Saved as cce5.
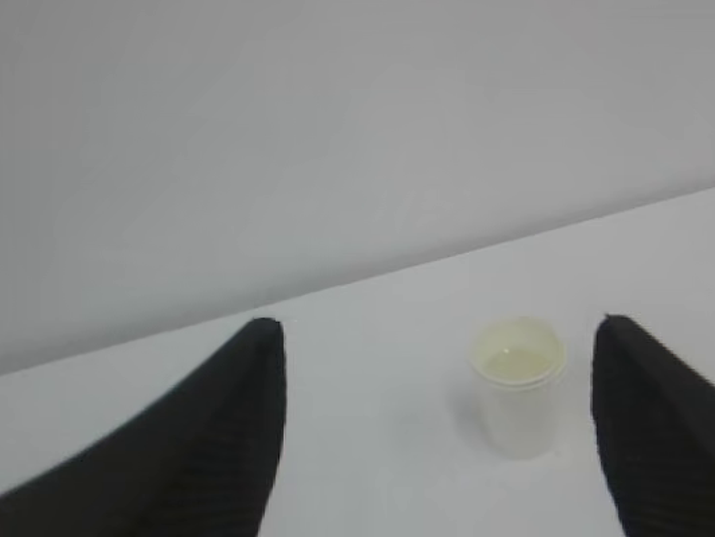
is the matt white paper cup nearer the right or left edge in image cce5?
right
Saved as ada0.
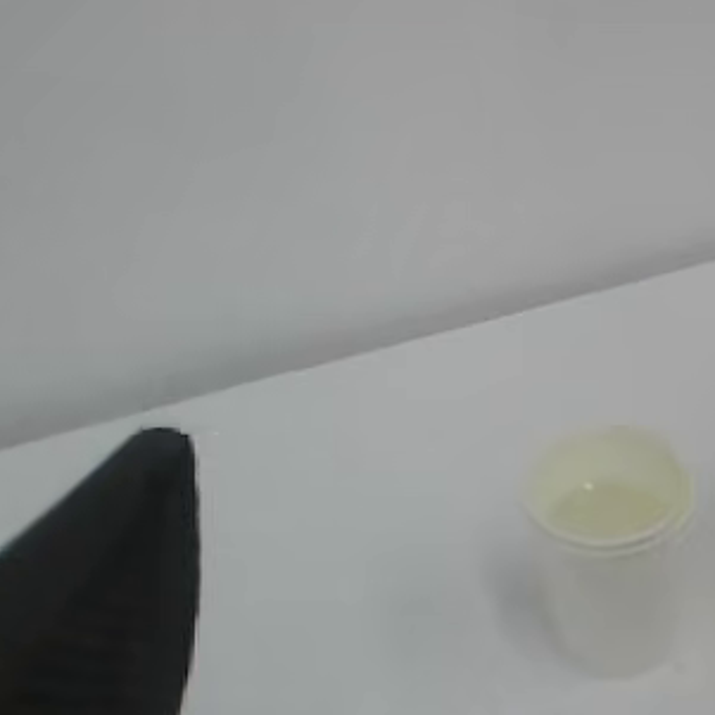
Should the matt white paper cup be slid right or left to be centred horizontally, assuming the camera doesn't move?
left
